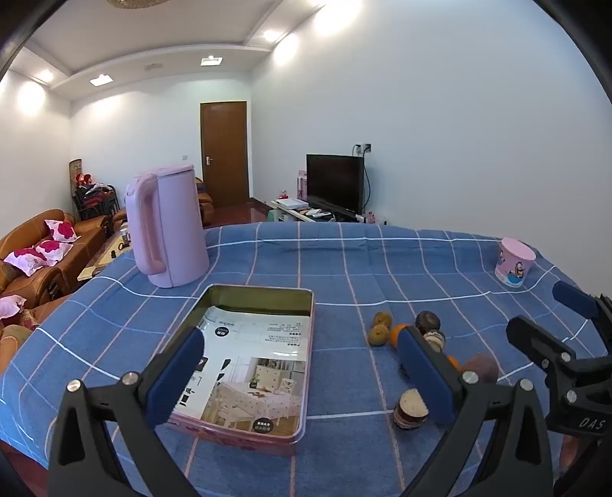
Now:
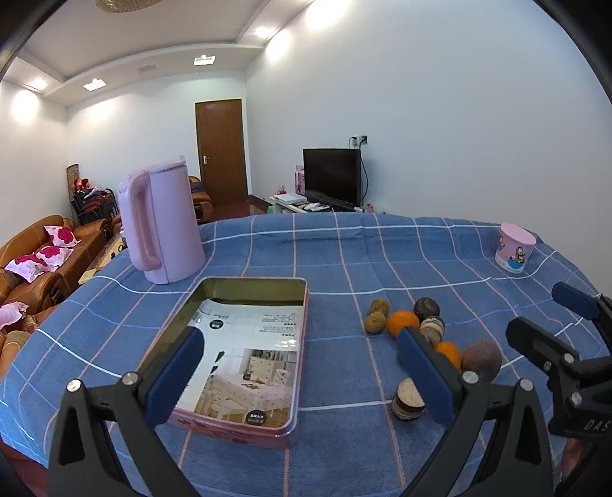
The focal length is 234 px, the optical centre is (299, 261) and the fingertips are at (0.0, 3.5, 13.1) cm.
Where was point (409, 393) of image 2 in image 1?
[411, 404]
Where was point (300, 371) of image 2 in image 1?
[307, 381]
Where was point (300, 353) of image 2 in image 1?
[307, 363]
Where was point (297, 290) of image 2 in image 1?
[303, 300]
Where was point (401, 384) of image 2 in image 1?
[403, 395]
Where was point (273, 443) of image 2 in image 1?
[280, 451]
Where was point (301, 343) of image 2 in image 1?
[308, 353]
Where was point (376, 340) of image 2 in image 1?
[379, 352]
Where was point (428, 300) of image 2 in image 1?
[430, 314]
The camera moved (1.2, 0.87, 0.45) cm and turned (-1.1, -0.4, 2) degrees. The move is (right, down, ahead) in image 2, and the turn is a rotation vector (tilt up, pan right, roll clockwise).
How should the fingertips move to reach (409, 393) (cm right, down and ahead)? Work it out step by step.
Same point in image 1: (411, 404)
Lens distortion: too large to triangulate
Depth ≈ 15.9 cm
Right of the camera ≈ 9.3 cm
Down from the camera ≈ 11.2 cm
From the fingertips = (right, down, depth) - fingertips = (9.3, 11.2, 15.9) - (0.0, 3.5, 13.1) = (9.3, 7.7, 2.8) cm
If I closed now, would that point be between the fingertips? no
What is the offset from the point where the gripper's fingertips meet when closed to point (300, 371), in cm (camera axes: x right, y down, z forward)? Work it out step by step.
Same point in image 1: (307, 381)
Lens distortion: too large to triangulate
Depth ≈ 18.2 cm
Right of the camera ≈ 0.1 cm
Down from the camera ≈ 9.3 cm
From the fingertips = (right, down, depth) - fingertips = (0.1, 9.3, 18.2) - (0.0, 3.5, 13.1) = (0.1, 5.8, 5.1) cm
If I closed now, would that point be between the fingertips? no
